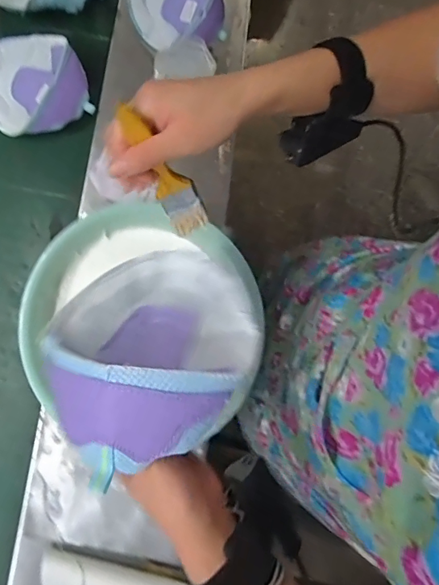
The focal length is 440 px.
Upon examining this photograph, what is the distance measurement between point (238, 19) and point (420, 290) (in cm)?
69.1

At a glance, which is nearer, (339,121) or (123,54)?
(339,121)

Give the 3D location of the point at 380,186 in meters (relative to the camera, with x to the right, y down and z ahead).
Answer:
(0.504, -0.369, 1.493)

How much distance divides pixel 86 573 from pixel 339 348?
1.539ft

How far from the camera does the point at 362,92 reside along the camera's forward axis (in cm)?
34.7

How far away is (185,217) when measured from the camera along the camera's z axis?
392mm

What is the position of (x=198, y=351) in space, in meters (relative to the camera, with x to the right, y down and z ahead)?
(-0.022, 0.042, 0.386)

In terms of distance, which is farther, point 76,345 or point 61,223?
point 61,223

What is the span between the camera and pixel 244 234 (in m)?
1.436

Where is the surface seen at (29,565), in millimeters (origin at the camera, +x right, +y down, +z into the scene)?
(-266, 357, 645)

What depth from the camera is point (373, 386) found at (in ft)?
1.037

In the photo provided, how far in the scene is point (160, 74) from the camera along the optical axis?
65.4 cm

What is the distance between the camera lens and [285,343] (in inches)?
24.10

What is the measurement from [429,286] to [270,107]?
16.4 cm

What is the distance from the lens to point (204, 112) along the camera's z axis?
306 millimetres

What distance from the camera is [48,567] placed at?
0.626 metres

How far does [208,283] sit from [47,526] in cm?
45.5

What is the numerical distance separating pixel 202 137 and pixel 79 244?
0.337 m

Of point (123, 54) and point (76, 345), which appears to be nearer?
point (76, 345)

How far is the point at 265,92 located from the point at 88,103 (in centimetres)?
45.4

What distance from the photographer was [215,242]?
0.586m
